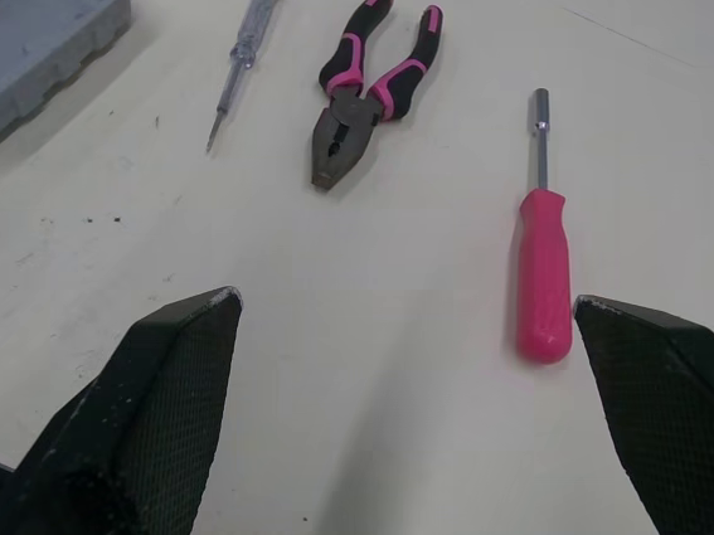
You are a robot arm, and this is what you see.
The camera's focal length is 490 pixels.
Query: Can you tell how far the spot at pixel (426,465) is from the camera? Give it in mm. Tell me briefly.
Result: Close to 179 mm.
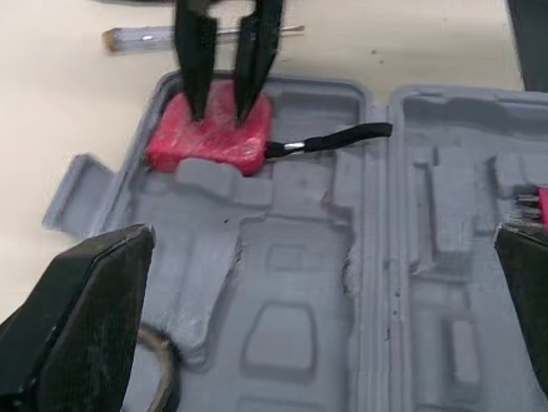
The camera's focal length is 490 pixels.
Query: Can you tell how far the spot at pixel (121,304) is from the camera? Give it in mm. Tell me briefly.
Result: Close to 82 mm.
